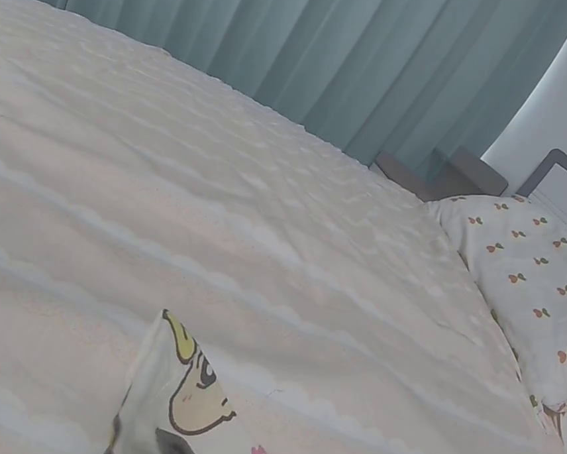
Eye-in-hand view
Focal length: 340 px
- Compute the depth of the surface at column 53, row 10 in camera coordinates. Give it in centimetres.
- about 68.7 centimetres
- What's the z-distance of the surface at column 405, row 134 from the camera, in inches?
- about 56.2 inches
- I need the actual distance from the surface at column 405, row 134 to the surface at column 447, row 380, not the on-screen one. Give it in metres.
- about 1.218 metres
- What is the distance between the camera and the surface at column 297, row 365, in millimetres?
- about 232 millimetres
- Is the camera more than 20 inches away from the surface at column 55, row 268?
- no
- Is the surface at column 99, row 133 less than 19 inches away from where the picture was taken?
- yes
